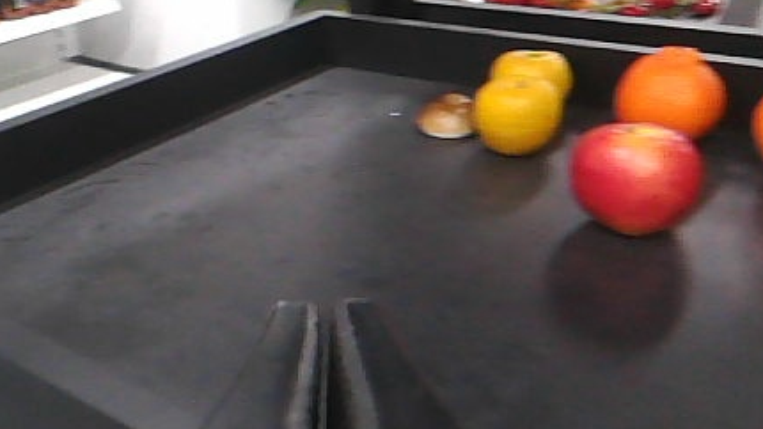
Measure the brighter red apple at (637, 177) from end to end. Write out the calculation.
Real span ≈ 8.9 cm
Edge pixels: (637, 123), (637, 234)
Span in the image = 234 − 123 = 111 px
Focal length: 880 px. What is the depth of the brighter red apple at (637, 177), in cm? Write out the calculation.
Distance = focal length × real span ÷ span in the image = 880 × 8.9 ÷ 111 = 70.6 cm
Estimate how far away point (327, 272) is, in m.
0.686
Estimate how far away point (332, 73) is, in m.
1.156
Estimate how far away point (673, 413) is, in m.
0.515
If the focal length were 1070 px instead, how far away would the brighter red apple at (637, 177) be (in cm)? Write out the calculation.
Distance = focal length × real span ÷ span in the image = 1070 × 8.9 ÷ 111 = 85.8 cm
